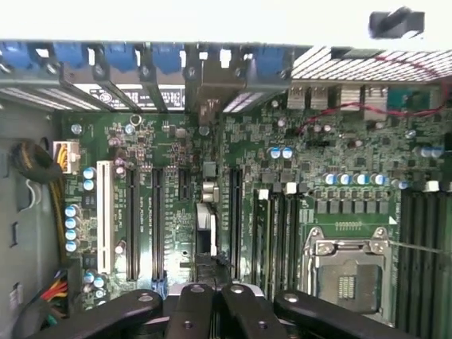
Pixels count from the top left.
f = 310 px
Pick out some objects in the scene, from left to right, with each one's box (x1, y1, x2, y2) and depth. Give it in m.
blue plastic clip: [53, 42, 89, 68], 0.126 m
green motherboard: [62, 93, 452, 325], 0.250 m
white expansion slot: [96, 161, 115, 274], 0.237 m
blue plastic clip: [104, 43, 137, 72], 0.126 m
black memory slot: [125, 170, 140, 281], 0.248 m
black memory slot: [151, 169, 165, 280], 0.250 m
blue plastic clip: [152, 44, 183, 75], 0.128 m
black memory slot: [178, 169, 191, 201], 0.248 m
black memory slot: [229, 169, 243, 280], 0.249 m
blue plastic clip: [253, 46, 285, 78], 0.131 m
blue capacitor: [270, 147, 282, 159], 0.243 m
black memory slot: [274, 194, 287, 293], 0.253 m
blue capacitor: [282, 146, 294, 159], 0.242 m
black memory slot: [288, 195, 300, 290], 0.255 m
black memory slot: [396, 189, 413, 331], 0.261 m
black memory slot: [408, 193, 427, 337], 0.257 m

